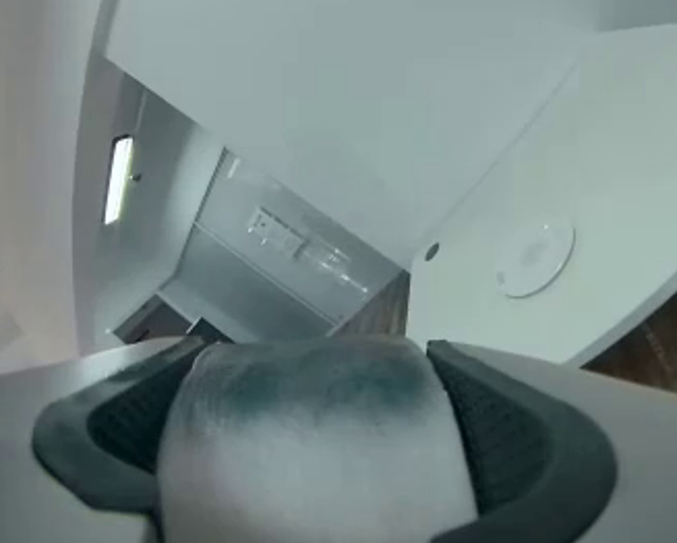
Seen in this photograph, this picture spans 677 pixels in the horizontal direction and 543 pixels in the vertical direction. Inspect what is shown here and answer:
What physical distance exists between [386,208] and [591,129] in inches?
23.08

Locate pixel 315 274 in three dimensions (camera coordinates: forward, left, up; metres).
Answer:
(4.103, 0.295, -0.046)

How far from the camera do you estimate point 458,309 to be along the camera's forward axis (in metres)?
0.604

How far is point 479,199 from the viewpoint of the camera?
77.0 centimetres

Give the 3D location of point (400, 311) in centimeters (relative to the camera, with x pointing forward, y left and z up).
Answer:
(301.1, -58.5, -38.9)

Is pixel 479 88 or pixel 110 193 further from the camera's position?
pixel 110 193

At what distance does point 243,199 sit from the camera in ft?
12.007

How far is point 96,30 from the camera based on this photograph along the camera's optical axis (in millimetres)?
725

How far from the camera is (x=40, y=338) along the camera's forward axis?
3335mm

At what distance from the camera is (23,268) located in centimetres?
218.5

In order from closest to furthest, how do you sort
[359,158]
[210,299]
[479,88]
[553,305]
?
1. [553,305]
2. [479,88]
3. [359,158]
4. [210,299]

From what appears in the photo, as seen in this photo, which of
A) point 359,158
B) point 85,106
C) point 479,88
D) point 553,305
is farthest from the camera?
point 85,106

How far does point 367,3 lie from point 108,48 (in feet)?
3.349

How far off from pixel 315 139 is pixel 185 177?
132.36 inches

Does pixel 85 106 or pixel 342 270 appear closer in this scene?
pixel 85 106

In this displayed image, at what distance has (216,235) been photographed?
4.130m

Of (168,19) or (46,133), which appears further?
(46,133)

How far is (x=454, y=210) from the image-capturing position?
2.898 feet

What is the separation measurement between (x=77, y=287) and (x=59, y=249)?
387 millimetres

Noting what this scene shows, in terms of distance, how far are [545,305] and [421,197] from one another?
0.557m

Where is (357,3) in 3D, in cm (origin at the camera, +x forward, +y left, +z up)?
(60.0, -6.3, 66.7)

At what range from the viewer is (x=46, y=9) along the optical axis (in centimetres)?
68.6

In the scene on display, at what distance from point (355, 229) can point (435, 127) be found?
0.408 m
